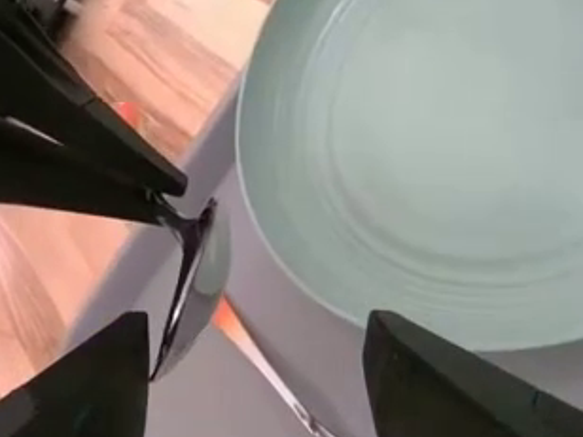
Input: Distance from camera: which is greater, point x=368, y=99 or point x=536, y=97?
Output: point x=368, y=99
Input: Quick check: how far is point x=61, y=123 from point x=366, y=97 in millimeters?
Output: 205 mm
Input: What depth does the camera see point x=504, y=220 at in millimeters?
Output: 268 mm
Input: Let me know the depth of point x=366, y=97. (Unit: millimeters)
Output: 328 mm
